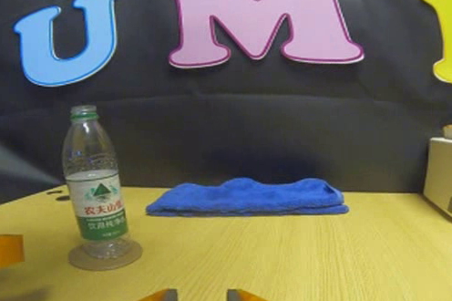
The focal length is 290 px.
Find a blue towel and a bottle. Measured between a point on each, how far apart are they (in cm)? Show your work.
Blue towel: at (241, 196), depth ≈ 56.1 cm
Bottle: at (87, 152), depth ≈ 32.3 cm
Difference in the image plane ≈ 22.3 cm
Depth difference = 56.1 - 32.3 = 23.8 cm
Distance = √(difference in the image plane² + depth difference²) = √(22.3² + 23.8²) = 32.6 cm
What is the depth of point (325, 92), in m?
0.509
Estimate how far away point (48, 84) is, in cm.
64.3
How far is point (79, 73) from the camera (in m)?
0.614
